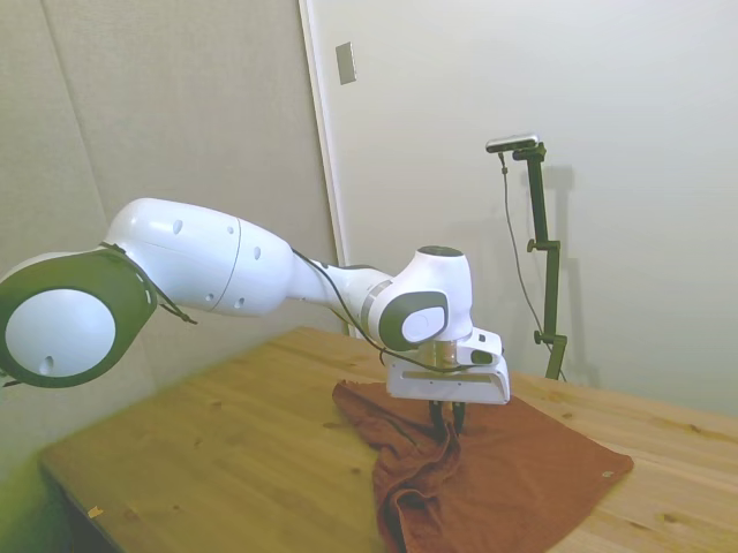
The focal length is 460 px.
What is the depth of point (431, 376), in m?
0.735
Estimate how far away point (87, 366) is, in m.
0.366
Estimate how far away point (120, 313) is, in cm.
37.7
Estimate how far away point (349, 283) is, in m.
0.689
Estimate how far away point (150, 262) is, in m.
0.433
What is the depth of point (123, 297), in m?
0.381
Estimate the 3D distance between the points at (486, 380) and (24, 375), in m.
0.577
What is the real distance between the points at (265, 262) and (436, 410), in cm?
42.3
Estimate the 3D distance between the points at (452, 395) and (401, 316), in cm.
21.1
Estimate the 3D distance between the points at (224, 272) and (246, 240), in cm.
4.0
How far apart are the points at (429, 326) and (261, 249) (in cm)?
25.8
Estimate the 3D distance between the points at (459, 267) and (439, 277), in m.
0.033
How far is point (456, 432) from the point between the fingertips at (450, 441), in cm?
3.3
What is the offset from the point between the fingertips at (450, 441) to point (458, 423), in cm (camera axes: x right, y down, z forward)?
0.8, -4.1, -3.0
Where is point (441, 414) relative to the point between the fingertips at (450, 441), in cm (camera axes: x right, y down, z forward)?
-2.0, -5.5, -2.7
